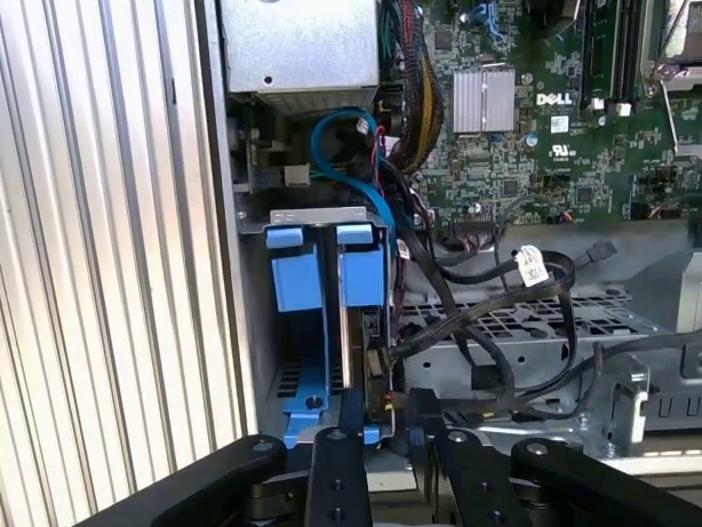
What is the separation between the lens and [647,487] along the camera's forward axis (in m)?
0.087

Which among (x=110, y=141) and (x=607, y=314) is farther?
(x=607, y=314)

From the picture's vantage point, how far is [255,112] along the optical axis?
0.711 feet

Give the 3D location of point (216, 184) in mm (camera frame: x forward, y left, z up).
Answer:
(193, 57, 34)

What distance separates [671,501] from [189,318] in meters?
0.186

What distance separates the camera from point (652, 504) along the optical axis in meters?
0.081

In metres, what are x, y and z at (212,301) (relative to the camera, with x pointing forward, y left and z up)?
(0.206, 0.064, -0.017)

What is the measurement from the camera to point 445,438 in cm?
11.5

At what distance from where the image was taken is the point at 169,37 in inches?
7.17

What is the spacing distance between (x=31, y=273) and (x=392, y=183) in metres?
0.191

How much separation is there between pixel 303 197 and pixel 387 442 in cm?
14.4

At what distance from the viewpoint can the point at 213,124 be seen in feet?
0.613

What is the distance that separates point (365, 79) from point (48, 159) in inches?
5.50

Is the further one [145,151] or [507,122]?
[507,122]

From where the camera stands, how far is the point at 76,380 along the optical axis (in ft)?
0.715

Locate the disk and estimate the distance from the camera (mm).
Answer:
(352, 341), 227 mm

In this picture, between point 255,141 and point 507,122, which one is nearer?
point 255,141

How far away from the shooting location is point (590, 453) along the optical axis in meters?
0.245
